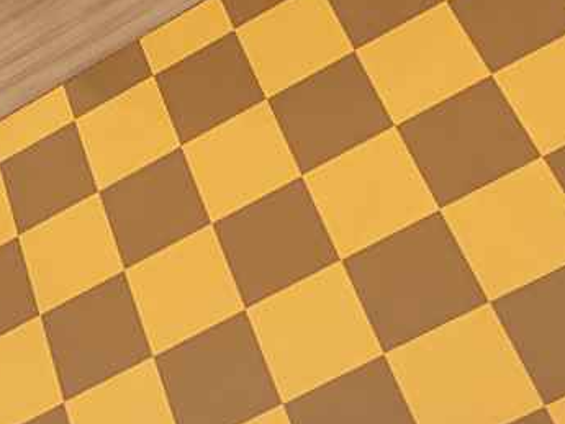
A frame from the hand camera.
Prompt: Find the distance between pixel (92, 146) and the camera. I need it in cm.
Response: Approximately 19.7 cm.

Prompt: Find the distance between pixel (554, 87) and the camera. I need it in cm.
Response: Approximately 16.8 cm.

Prompt: Find the distance between pixel (457, 141) and the camera. I need it in cm.
Response: Approximately 17.0 cm.

Prompt: Find the distance between pixel (159, 100) and the camera. I need it in cm.
Response: Approximately 19.6 cm.

Prompt: Find the distance between pixel (179, 293) and the camera. I need it in cm.
Response: Approximately 17.6 cm.

